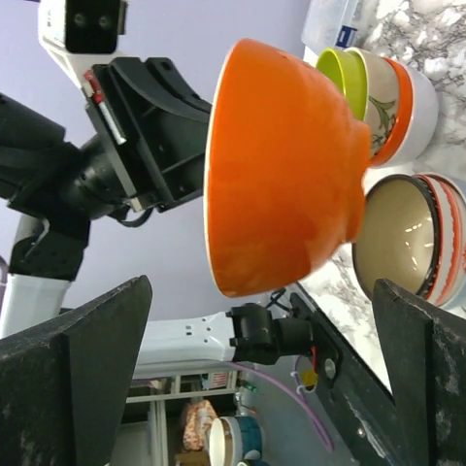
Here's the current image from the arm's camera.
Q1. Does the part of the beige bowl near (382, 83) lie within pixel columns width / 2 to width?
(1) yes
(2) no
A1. 1

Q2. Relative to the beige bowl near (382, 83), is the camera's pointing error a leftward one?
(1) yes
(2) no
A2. 1

